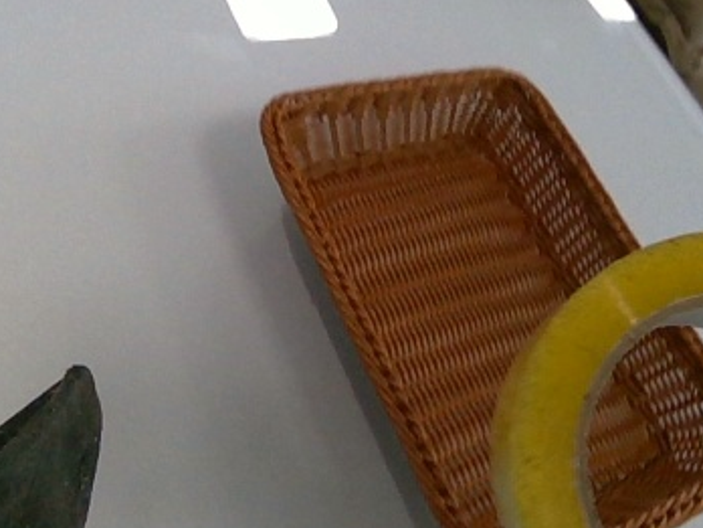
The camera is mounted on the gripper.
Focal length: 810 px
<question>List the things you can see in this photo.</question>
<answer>A brown woven basket, a yellow ring that looks like a roll of tape, a glossy pale surface and a dark pointed shape at the lower left edge that is probably a gripper finger.</answer>
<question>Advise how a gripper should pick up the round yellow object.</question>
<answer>Pinch the ring across its wall, with one finger inside the hole and the other outside, and lift it steadily.</answer>
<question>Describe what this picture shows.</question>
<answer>A rectangular brown woven basket sits on a shiny whitish-grey surface, with a yellow tape-like ring in front of it at the right and a dark, pointed gripper-like tip at the lower left.</answer>
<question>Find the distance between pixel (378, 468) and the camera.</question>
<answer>Approximately 493mm.</answer>
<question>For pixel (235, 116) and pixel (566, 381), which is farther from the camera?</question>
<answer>Pixel (235, 116).</answer>
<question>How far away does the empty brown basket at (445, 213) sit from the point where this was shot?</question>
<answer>Approximately 606mm.</answer>
